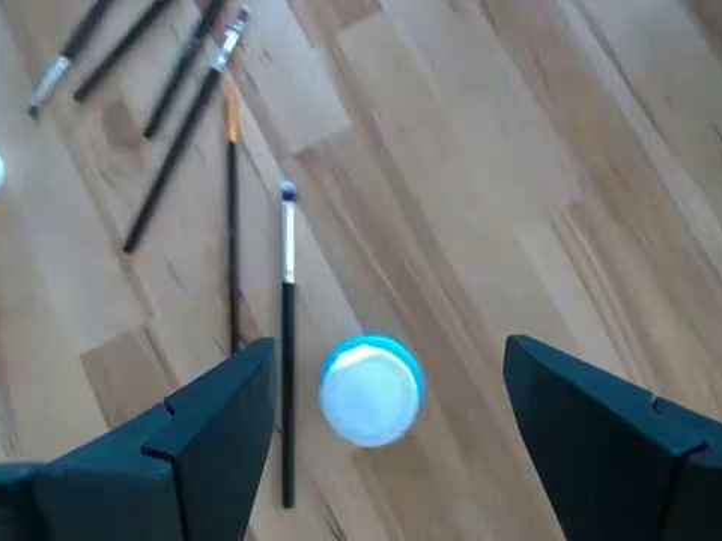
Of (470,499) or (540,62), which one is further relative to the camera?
(540,62)

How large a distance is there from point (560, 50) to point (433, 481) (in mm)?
223

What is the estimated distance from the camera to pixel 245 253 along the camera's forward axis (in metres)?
0.243

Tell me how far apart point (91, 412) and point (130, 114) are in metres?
0.154

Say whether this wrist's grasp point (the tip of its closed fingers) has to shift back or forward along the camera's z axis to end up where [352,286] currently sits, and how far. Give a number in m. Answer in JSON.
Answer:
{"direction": "forward", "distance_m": 0.129}

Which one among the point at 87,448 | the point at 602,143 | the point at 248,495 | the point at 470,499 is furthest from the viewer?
the point at 602,143

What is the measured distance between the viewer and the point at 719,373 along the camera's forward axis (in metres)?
0.225

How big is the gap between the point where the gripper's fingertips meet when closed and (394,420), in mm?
59

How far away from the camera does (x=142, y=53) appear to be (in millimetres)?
260

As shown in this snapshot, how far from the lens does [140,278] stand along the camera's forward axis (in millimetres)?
243

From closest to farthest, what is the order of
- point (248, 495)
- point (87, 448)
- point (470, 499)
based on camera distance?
1. point (87, 448)
2. point (248, 495)
3. point (470, 499)

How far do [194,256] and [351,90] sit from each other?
0.383 ft

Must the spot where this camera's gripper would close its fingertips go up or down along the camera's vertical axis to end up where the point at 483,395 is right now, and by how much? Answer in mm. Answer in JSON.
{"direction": "down", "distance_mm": 40}

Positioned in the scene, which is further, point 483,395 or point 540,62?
point 540,62

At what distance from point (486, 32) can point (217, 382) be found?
0.242 m

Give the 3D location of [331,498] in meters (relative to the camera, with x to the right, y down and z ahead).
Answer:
(-0.014, 0.106, 0.225)

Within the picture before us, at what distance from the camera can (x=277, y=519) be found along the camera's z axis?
0.225 meters

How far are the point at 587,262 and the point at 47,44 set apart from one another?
0.308m

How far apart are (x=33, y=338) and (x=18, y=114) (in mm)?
122

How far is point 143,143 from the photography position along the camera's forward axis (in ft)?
0.830

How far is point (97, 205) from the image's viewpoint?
24.9 cm

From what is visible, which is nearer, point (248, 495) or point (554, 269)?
point (248, 495)

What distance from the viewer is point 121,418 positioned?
0.768 feet

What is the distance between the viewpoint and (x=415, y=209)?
0.794ft

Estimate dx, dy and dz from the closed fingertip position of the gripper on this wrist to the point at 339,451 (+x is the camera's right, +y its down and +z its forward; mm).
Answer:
(-19, 67, 118)

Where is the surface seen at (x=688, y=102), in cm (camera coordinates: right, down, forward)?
(16.3, -8.4, 24.3)

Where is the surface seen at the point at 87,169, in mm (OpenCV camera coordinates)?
(-144, -53, 252)
